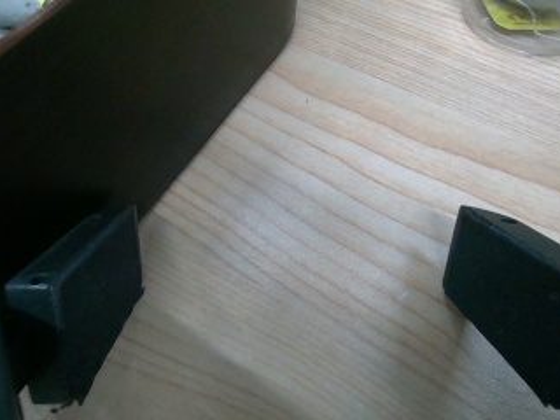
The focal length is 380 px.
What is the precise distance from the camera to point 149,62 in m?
0.08

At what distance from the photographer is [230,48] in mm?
107

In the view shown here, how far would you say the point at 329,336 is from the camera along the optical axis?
3.78 inches

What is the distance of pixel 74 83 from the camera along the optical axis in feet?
0.21

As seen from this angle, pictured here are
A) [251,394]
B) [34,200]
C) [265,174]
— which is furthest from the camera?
[265,174]

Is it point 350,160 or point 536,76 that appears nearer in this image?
point 350,160

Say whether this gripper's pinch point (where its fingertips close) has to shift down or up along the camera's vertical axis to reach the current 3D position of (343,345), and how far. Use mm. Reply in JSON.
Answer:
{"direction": "down", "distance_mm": 27}

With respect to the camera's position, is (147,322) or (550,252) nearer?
(550,252)

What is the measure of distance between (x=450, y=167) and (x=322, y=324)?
64 mm

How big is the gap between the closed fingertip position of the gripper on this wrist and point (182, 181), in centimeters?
3.5

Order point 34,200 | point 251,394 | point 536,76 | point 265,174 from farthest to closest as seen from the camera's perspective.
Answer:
point 536,76, point 265,174, point 251,394, point 34,200

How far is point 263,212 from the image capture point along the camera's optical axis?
11.1 centimetres

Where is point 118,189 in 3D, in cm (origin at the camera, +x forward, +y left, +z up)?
(8.9, 3.9, 0.5)

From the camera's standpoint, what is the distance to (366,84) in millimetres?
136

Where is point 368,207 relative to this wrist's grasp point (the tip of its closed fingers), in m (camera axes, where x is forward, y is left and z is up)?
(0.001, -0.024, 0.007)

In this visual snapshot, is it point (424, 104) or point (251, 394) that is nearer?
point (251, 394)

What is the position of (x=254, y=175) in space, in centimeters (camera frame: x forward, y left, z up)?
(11.7, 0.8, 1.0)

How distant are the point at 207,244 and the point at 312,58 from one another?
0.08 metres

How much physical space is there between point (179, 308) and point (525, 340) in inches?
2.95

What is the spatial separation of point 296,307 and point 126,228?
4.7 centimetres

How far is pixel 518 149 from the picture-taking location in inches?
4.94

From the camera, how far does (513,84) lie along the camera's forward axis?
5.46 inches

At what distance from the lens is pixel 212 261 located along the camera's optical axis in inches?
4.07

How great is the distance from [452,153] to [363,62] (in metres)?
0.05

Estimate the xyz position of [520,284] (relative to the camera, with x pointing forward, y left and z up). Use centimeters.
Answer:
(7.1, -4.3, -1.3)

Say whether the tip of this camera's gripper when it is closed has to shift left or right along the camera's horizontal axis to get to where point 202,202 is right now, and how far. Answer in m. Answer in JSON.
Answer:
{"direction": "left", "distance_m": 0.024}

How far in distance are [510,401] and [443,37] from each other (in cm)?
12.5
